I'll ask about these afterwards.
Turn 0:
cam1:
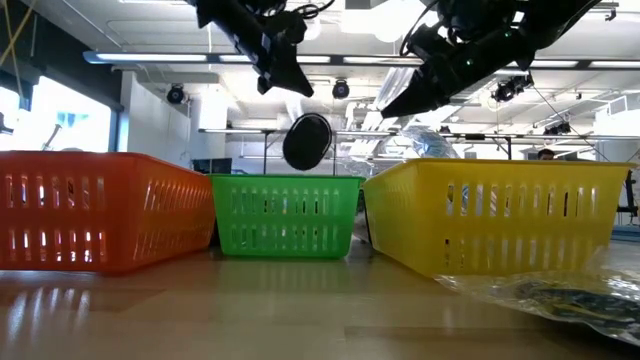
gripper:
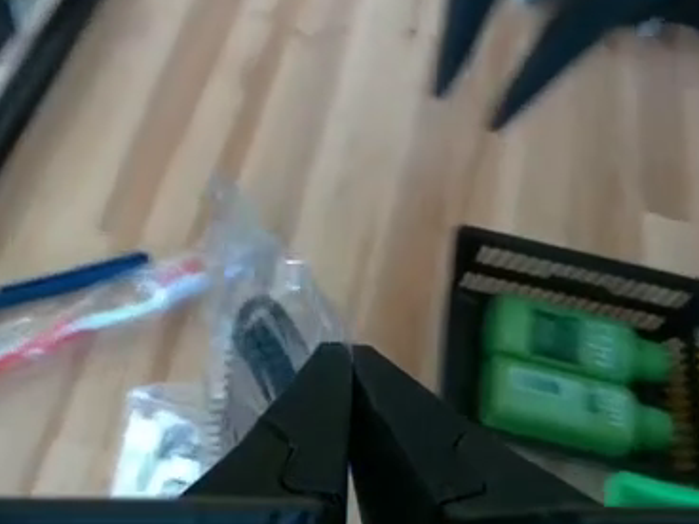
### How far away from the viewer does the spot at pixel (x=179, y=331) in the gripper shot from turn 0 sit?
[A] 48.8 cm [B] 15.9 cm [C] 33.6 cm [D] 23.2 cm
[C]

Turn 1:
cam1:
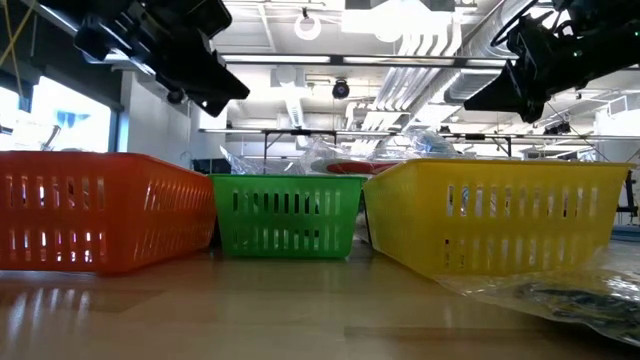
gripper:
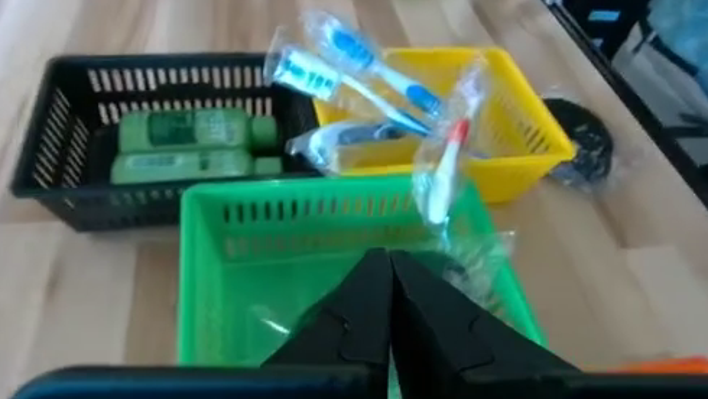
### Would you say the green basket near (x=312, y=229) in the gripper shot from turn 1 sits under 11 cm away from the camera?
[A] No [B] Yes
[A]

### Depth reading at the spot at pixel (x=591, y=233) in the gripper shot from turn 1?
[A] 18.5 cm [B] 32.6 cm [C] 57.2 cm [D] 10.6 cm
[B]

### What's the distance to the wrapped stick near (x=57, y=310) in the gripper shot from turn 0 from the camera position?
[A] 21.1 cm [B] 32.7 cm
[B]

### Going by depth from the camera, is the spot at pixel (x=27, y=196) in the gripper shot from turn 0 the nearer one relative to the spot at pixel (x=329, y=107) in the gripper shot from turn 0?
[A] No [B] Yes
[B]

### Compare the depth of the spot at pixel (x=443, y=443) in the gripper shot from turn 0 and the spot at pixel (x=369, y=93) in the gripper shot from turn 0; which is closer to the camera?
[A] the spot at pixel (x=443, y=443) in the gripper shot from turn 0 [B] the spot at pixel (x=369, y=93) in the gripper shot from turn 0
[A]

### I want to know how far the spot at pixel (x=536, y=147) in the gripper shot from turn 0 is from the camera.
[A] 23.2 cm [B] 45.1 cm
[B]

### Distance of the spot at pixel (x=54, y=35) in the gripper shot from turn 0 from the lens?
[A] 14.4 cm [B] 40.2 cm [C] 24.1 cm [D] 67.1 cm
[B]

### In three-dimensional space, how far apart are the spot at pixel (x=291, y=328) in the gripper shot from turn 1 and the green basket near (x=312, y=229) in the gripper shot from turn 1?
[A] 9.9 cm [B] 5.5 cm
[B]

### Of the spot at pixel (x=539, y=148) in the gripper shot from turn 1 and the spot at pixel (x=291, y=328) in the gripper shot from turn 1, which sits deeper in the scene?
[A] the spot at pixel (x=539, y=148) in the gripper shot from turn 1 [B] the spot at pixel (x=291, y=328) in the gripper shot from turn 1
[A]

